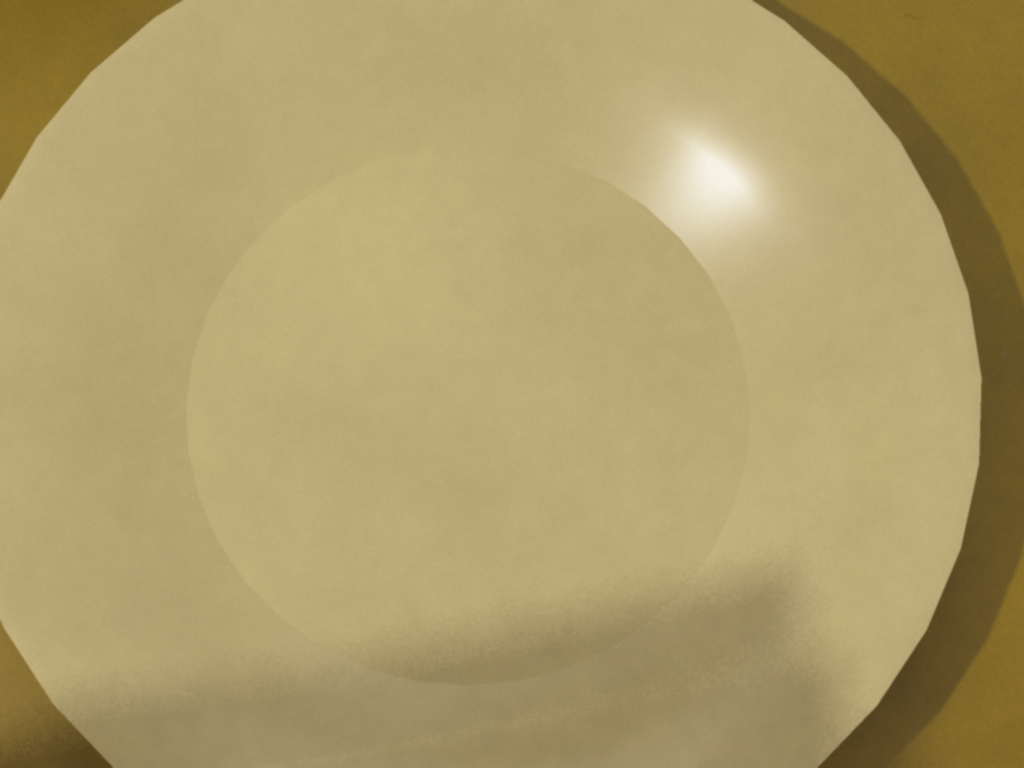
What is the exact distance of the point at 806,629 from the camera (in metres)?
0.45

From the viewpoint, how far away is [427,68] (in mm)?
494

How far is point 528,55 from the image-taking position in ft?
1.62

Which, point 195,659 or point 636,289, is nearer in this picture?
point 195,659

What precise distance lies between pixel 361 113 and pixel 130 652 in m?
0.12

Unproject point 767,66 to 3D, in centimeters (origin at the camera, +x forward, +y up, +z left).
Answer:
(48.4, 6.5, -5.2)

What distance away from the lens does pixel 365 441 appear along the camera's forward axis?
47.6 centimetres

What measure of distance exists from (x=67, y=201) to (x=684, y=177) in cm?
12.6

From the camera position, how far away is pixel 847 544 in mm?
460

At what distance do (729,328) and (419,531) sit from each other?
7.6 centimetres

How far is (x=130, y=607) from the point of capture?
455 millimetres

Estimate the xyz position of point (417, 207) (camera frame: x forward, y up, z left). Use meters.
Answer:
(0.492, 0.037, 0.020)

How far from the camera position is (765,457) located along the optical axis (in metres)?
0.47

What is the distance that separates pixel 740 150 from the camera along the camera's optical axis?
1.598 ft

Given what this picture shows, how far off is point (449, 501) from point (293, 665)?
0.04m

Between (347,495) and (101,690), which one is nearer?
(101,690)

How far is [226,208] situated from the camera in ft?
1.60

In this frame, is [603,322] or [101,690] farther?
[603,322]

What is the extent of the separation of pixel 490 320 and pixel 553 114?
0.153ft

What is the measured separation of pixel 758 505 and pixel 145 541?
12.1 centimetres

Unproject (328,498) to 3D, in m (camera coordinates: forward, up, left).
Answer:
(0.472, -0.023, 0.037)
